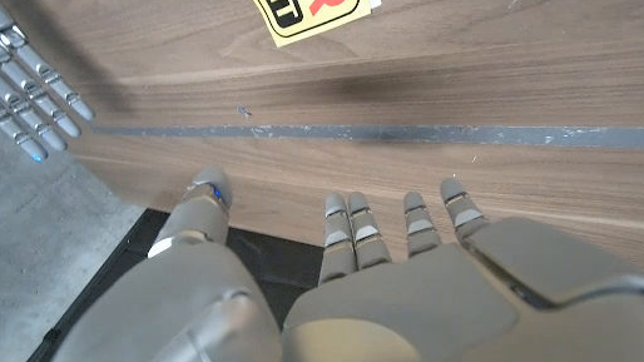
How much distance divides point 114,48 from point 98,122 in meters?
0.23

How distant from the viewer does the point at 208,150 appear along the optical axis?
0.47 metres

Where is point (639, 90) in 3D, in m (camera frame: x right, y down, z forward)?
(0.225, -0.058, 0.188)

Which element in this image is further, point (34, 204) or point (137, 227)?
point (137, 227)

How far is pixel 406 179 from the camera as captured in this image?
0.34 metres

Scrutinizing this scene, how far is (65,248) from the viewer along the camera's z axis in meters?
0.73

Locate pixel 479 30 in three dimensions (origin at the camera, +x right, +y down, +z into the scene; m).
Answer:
(0.117, -0.102, 0.206)

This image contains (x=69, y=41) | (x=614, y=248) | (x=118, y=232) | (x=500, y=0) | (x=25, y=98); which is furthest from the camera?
(x=118, y=232)

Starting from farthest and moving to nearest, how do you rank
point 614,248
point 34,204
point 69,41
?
1. point 34,204
2. point 69,41
3. point 614,248

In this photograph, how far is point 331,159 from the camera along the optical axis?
36.7cm

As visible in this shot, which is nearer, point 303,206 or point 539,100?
point 539,100

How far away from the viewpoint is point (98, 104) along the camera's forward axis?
512 mm

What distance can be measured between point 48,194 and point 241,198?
52.6 centimetres

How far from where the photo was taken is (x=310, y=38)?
0.874 feet

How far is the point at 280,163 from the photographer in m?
0.42

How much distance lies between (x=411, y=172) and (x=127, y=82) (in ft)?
1.39

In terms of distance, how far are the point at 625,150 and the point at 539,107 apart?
3.05 inches

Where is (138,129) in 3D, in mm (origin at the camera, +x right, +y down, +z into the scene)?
(-323, -82, 518)

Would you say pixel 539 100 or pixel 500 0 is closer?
pixel 500 0

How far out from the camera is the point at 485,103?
0.24 meters

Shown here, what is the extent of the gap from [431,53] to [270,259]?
0.47 metres

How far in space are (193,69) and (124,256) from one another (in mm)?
624

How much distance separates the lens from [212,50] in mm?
326
